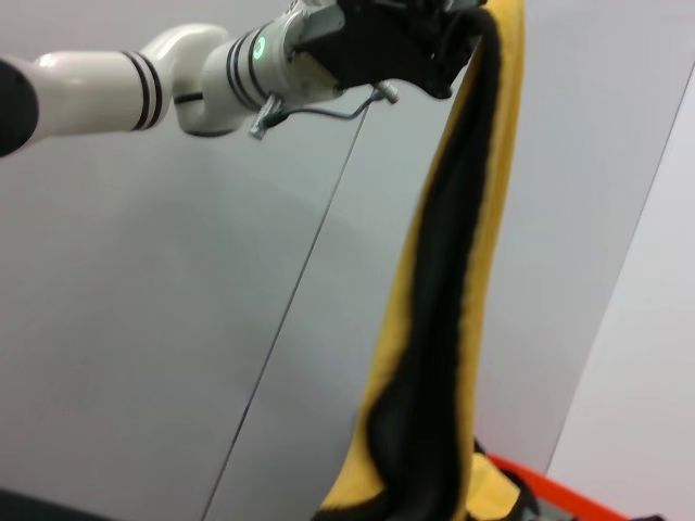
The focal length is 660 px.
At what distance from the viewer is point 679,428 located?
2.351ft

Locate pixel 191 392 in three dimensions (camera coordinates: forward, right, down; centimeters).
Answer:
(65.7, -16.2, 13.0)

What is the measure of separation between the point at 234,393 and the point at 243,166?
23.1 cm

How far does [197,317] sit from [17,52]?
28.9 cm

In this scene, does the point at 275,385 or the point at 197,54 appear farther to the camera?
the point at 275,385

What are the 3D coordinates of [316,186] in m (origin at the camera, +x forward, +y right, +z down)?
(0.695, -0.041, -0.080)

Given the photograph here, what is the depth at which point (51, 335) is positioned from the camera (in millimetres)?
610

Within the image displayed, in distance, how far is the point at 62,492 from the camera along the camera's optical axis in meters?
0.618

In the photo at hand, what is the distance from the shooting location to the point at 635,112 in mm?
855

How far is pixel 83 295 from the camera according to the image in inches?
24.34

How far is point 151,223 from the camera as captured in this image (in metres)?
0.637

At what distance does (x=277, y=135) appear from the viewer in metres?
0.677

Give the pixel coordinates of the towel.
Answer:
(434,325)

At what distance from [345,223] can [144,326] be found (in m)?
0.230

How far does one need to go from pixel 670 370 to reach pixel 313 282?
0.417 meters

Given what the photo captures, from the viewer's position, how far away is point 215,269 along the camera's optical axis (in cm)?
66.0

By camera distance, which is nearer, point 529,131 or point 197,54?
point 197,54
